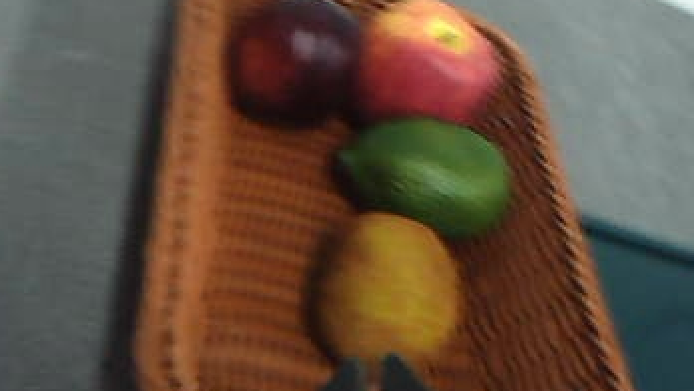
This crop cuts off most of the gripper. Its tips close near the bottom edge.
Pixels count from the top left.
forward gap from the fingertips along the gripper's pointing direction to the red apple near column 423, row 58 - 12.3 in
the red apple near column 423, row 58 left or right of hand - right
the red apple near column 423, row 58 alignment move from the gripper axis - 0.9 in to the right / 1.2 in down
